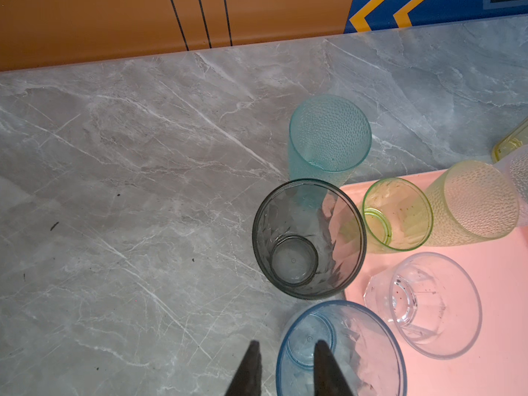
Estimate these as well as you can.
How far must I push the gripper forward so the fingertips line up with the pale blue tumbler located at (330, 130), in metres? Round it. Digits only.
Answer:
0.18
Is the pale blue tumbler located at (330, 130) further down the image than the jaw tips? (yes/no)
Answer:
No
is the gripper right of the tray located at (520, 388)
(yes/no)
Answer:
No
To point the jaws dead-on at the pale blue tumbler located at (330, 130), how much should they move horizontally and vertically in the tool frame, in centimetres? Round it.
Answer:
right: 4 and up: 5
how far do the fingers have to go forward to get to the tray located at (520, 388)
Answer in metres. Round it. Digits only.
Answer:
0.11
